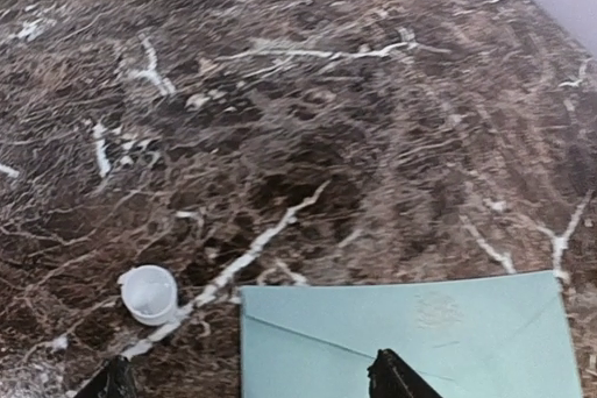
Q1. What's the distance between the gripper's fingertips and the envelope? Use inches.
A1. I estimate 6.8 inches.

